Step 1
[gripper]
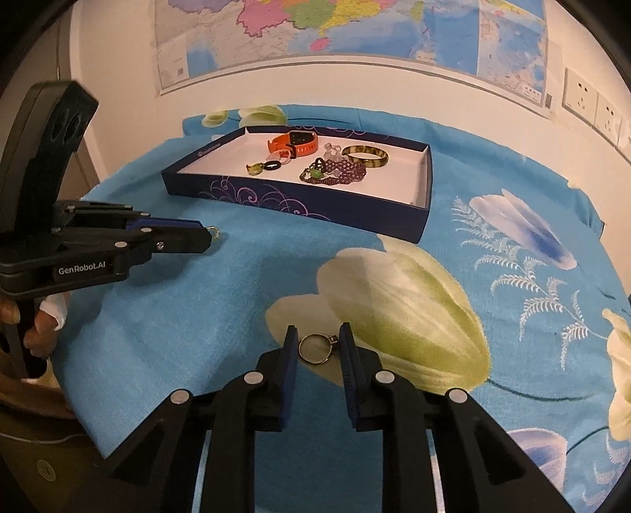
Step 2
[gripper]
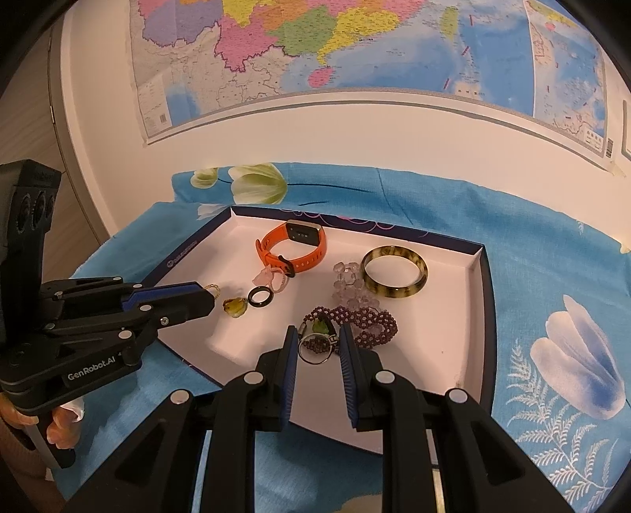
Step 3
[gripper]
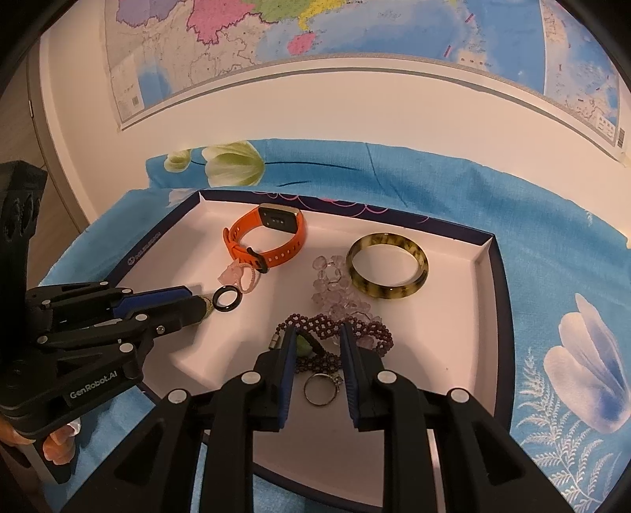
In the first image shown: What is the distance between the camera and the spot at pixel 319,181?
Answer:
Approximately 241 mm.
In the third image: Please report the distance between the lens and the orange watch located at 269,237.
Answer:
Close to 210 mm.
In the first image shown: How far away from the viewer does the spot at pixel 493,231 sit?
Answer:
It's about 188 mm away.
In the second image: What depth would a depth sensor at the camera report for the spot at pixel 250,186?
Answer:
Roughly 383 mm.
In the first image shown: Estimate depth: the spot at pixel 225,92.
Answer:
Somewhere near 413 mm.
